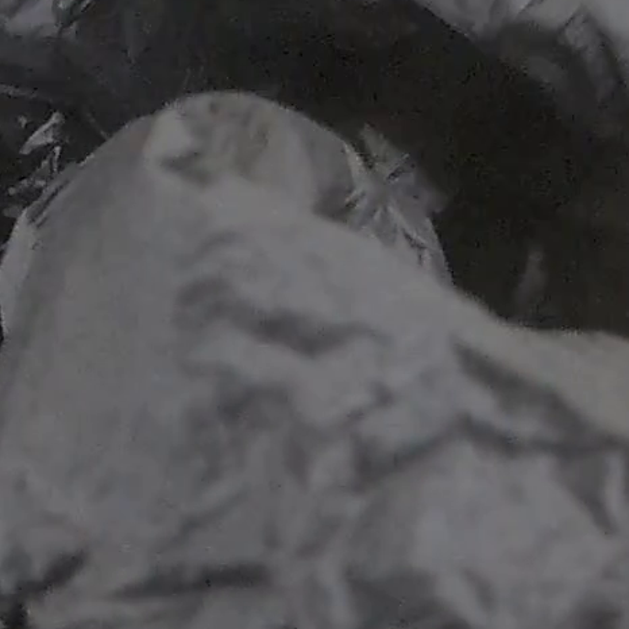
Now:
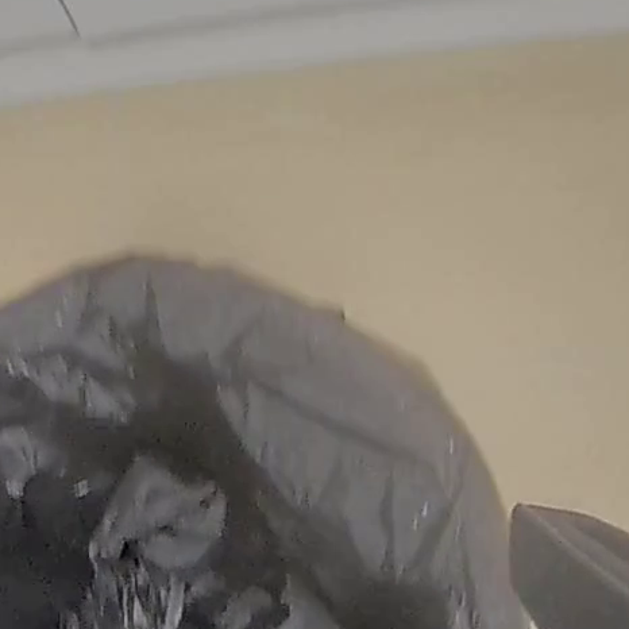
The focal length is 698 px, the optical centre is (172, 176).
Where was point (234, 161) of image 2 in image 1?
out of view
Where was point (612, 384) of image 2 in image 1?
out of view
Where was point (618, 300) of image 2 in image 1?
out of view
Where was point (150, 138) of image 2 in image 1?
out of view
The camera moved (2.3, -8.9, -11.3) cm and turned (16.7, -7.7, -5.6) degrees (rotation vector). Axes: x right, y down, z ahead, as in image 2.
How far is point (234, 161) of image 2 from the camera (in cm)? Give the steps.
Same point in image 1: out of view, so can't triangulate
Depth ≈ 54.7 cm
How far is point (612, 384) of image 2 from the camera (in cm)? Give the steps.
Same point in image 1: out of view, so can't triangulate
Depth ≈ 38.4 cm
